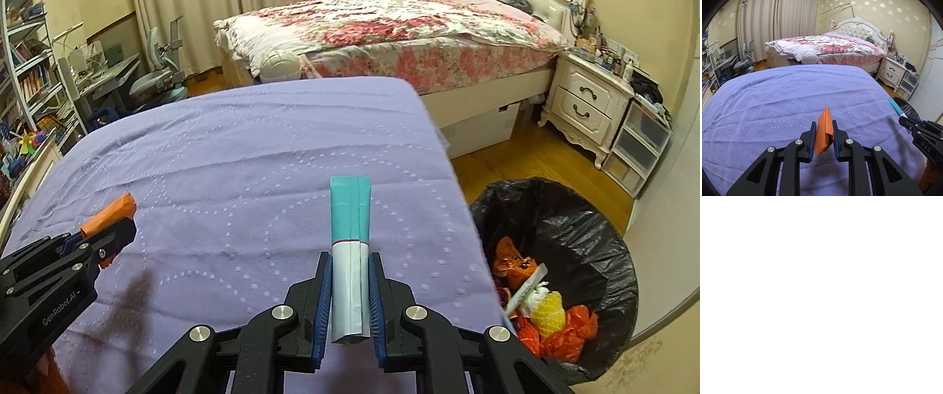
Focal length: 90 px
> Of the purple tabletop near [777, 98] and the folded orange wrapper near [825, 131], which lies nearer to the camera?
The folded orange wrapper.
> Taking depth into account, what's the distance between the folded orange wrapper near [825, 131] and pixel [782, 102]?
149mm.
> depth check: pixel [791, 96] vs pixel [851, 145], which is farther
Pixel [791, 96].
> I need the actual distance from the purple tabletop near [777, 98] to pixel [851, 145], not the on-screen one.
202mm.
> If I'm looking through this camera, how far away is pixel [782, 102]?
201mm.
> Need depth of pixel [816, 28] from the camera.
2493mm.
